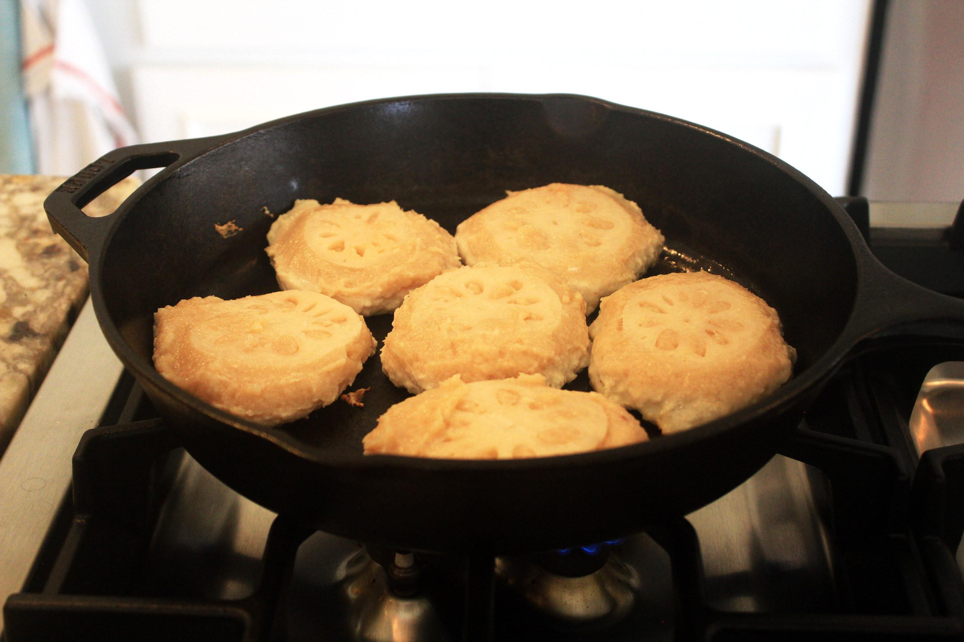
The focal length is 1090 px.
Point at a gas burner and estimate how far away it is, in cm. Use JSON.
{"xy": [572, 584], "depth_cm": 42.2}
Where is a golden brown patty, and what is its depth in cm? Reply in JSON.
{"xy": [501, 422], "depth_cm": 41.0}
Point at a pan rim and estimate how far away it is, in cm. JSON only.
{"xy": [484, 468], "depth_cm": 34.0}
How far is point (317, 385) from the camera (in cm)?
46.3
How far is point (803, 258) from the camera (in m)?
0.51
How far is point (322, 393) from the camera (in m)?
0.47
